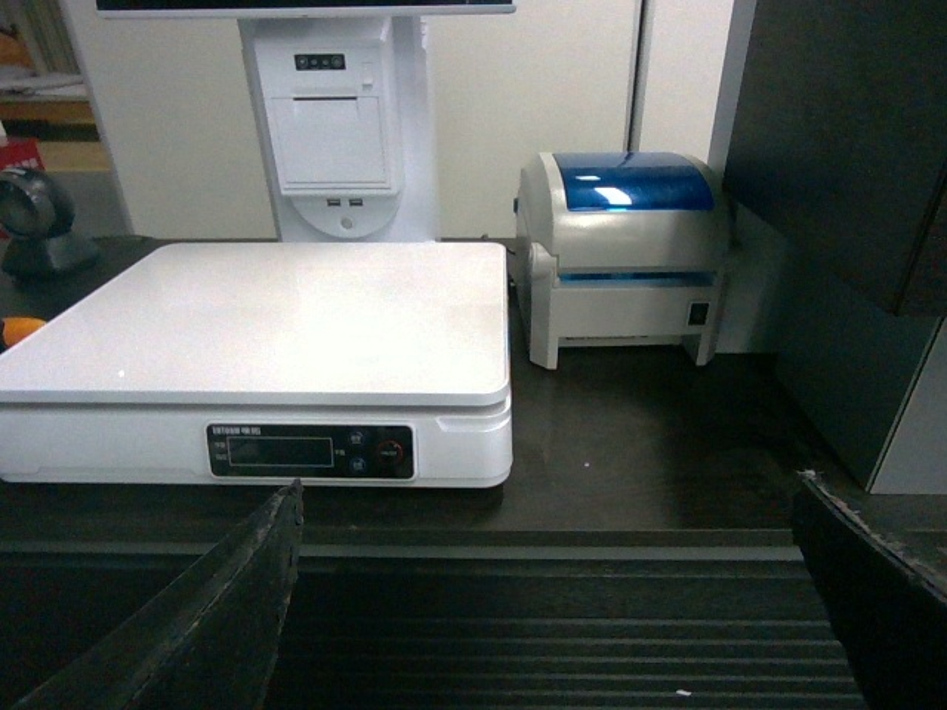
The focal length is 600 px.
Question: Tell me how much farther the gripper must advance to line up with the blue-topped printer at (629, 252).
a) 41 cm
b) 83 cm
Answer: a) 41 cm

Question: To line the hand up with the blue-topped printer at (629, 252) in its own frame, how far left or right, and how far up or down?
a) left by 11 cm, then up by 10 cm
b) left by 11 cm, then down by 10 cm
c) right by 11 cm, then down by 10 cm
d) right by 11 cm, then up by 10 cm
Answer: c) right by 11 cm, then down by 10 cm

